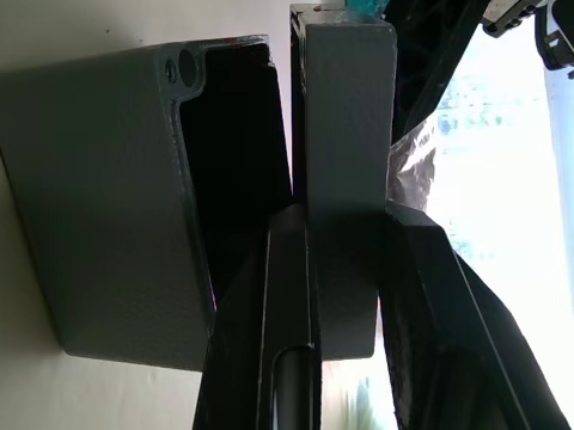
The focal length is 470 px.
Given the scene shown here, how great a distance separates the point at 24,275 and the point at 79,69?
0.157 ft

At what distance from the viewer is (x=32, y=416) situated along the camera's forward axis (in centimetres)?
10.2

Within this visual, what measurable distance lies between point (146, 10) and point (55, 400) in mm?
118

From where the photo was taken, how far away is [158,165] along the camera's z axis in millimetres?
89

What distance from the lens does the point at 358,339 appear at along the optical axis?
0.100 meters

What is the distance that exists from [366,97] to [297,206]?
0.026 meters

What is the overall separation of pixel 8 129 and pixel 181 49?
0.130ft

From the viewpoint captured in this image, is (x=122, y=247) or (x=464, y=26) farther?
(x=464, y=26)

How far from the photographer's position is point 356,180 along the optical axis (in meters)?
0.088

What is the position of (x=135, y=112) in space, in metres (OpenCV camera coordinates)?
(-0.029, -0.019, 0.086)

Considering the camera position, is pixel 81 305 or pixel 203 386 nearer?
pixel 203 386

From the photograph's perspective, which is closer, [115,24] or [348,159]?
[348,159]

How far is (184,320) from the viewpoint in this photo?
0.100 meters

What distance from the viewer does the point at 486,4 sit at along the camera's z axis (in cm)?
13.2

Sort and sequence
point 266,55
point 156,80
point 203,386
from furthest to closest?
point 266,55 → point 156,80 → point 203,386

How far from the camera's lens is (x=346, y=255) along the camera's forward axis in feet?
0.303

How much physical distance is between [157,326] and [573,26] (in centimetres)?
16.9

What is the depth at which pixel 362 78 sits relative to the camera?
8.2 cm

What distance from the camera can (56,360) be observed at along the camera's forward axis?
11.0cm

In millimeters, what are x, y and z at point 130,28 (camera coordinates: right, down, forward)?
(-49, -58, 138)

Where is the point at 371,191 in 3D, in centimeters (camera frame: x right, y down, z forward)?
(1.6, -0.4, 8.9)

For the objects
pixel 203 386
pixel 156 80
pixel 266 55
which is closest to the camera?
pixel 203 386

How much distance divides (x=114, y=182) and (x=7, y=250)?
29 millimetres
